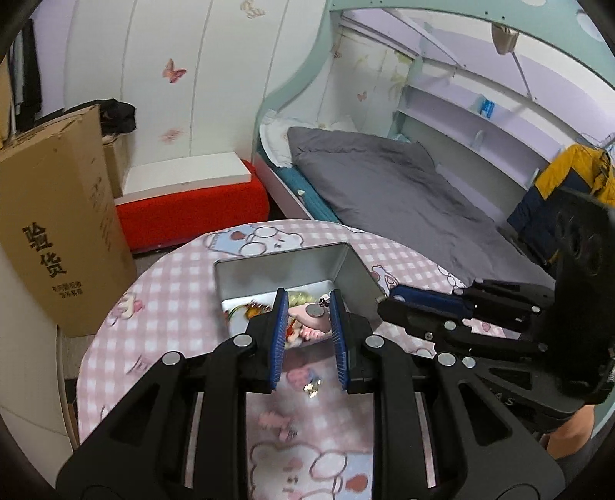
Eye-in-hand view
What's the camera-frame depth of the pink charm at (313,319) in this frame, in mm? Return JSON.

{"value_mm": 125}

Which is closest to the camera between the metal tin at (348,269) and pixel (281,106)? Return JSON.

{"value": "metal tin at (348,269)"}

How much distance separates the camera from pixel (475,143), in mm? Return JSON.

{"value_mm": 1105}

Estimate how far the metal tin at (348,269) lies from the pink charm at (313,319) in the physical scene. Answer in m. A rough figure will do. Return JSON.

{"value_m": 0.14}

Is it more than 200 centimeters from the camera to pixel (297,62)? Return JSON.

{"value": false}

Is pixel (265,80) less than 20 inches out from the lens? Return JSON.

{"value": false}

